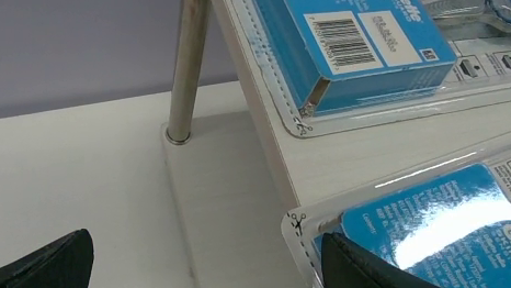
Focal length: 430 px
To grasp the blue-and-white box at <354, 41>, the jaws have to slide right.
Looking down the gripper's axis, the fingertips are behind the blue-and-white box at <354, 41> by 8.4 centimetres.
The shelf leg lies roughly 22.6 centimetres from the fingertips.
